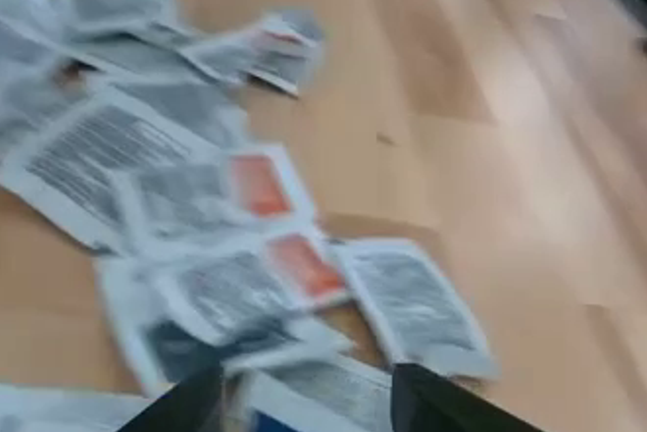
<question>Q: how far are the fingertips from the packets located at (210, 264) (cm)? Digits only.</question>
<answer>7.0</answer>
